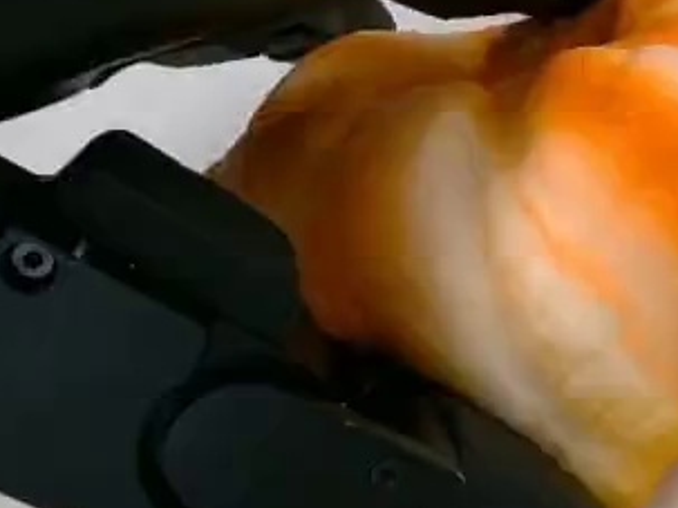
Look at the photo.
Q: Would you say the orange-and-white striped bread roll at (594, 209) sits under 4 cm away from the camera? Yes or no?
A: No
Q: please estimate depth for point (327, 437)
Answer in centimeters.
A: Estimated at 8.8 cm.
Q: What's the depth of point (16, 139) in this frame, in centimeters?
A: The camera is 28.2 cm from point (16, 139).
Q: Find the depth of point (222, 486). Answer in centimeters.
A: That's 8.8 cm.
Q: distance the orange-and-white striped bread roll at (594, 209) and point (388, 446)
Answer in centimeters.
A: roughly 3.6 cm
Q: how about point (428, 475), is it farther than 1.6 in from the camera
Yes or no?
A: Yes
